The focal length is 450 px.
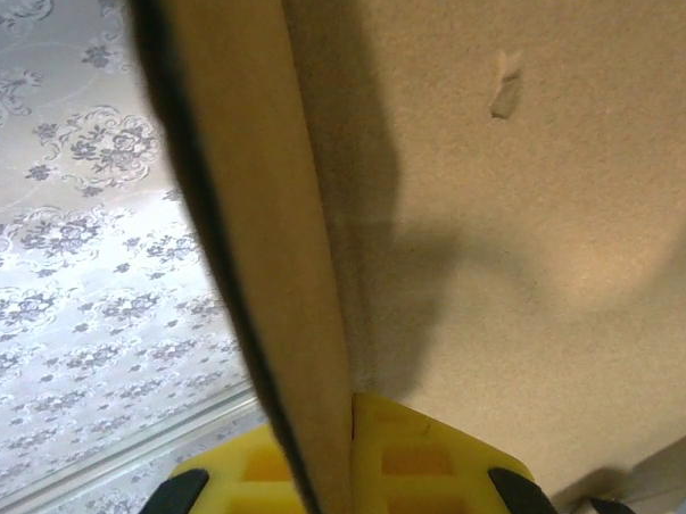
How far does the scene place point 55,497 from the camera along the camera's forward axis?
0.62m

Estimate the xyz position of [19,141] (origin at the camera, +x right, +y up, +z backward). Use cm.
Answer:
(-18.7, 6.7, -25.4)

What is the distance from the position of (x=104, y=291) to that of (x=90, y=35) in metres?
0.23

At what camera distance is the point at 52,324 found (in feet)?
1.26

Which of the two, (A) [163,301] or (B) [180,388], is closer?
(A) [163,301]

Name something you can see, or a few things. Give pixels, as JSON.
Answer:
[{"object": "paper box", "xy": [523, 251]}]

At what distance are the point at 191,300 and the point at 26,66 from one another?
0.885 feet

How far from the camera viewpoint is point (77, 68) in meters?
0.24

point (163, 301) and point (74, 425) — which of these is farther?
point (74, 425)

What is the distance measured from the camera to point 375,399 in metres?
0.09

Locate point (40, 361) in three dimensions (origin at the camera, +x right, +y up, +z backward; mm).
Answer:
(-286, -98, -416)

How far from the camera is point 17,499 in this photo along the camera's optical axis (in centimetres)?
61.0

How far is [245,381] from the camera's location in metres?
0.68

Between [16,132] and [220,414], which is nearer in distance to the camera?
[16,132]

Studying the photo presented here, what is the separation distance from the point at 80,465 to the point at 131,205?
49.9 centimetres

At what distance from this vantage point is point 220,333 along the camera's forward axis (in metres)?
0.53

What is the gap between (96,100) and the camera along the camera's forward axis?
0.26 m

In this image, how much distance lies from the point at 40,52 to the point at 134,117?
59 millimetres
